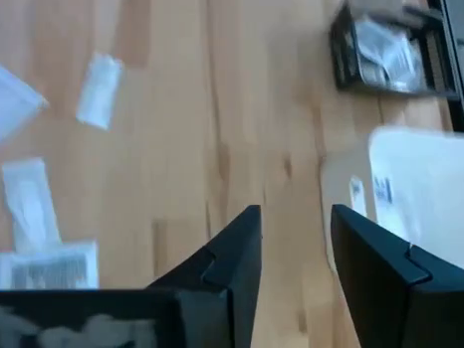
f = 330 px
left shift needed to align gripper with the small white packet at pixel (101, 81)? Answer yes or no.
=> Yes
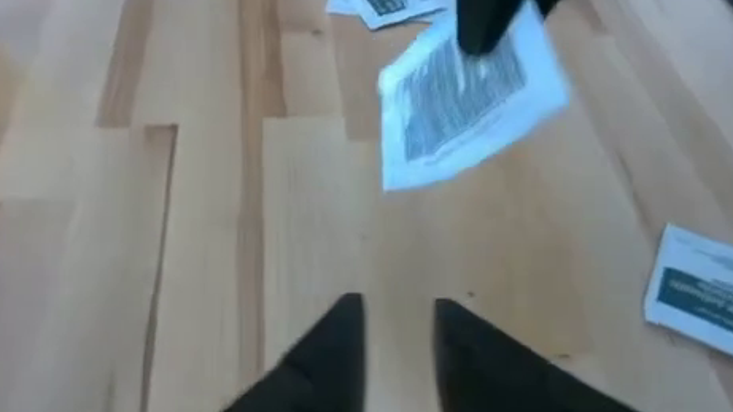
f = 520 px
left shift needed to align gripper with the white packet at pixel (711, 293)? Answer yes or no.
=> No
